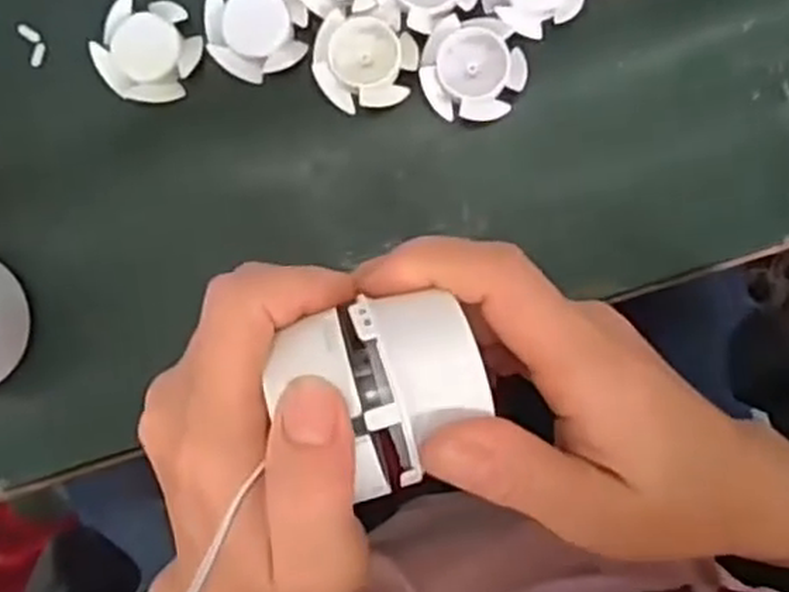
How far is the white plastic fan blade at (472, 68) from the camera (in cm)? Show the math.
Endpoints: (418, 71), (527, 70)
Actual size ≈ 4.3 cm
Size in the image = √((527 − 418)² + (71 − 70)²) = 109 px
Focal length ≈ 870 px
Depth = focal length × actual size / size in the image = 870 × 4.3 / 109 = 34.3 cm
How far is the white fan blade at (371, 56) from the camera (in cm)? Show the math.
Endpoints: (312, 64), (417, 64)
Actual size ≈ 4.2 cm
Size in the image = 417 − 312 = 105 px
Depth = focal length × actual size / size in the image = 870 × 4.2 / 105 = 34.8 cm
